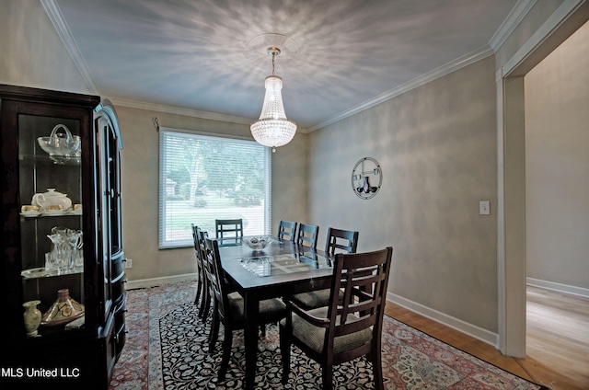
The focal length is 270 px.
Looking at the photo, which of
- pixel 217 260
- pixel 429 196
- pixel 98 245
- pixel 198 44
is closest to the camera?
pixel 98 245

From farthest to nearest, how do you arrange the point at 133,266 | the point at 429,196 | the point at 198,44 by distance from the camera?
the point at 133,266, the point at 429,196, the point at 198,44

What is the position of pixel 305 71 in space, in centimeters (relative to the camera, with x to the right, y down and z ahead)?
(11, -130, 284)

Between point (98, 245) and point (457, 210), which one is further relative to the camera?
point (457, 210)

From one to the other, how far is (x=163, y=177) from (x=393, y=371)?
3669 millimetres

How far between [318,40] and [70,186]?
6.75 feet

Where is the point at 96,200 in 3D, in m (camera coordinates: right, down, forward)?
(-1.05, 0.03, 1.43)

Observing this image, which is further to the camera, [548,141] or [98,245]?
[548,141]

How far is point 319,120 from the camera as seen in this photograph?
4.68 meters

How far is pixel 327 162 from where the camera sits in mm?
4684

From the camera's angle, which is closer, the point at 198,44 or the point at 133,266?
the point at 198,44

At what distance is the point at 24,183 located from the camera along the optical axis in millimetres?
1306

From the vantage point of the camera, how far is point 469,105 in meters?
2.61

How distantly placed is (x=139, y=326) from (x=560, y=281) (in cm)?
533

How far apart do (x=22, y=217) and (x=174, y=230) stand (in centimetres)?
288

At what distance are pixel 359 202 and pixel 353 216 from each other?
0.24m

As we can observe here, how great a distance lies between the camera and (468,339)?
2.48 metres

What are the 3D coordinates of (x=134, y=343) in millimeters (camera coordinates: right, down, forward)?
(-1405, 1308, 2381)

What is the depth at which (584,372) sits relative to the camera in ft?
6.57

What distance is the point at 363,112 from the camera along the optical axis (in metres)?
3.88

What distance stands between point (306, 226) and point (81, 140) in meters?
2.24

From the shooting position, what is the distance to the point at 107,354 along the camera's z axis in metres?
1.47

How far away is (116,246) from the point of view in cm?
210
